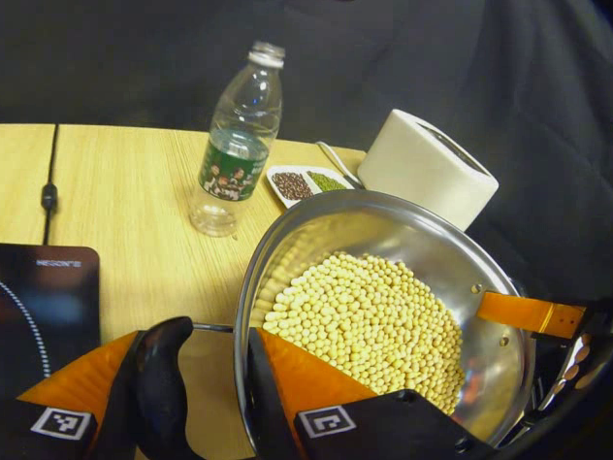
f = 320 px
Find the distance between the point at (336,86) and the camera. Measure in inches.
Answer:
Close to 24.6 in.
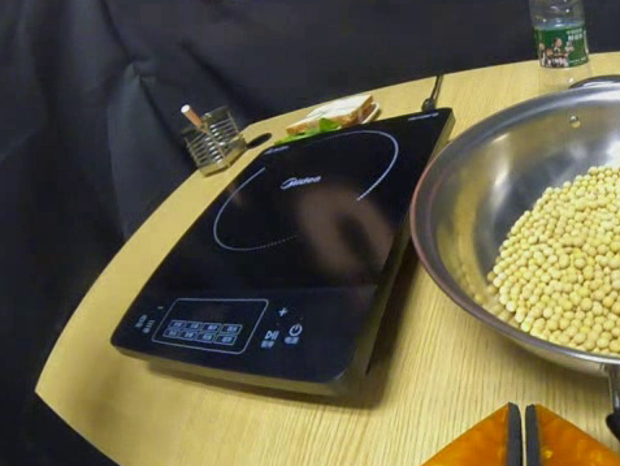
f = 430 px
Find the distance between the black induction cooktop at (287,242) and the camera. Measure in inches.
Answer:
Close to 11.2 in.
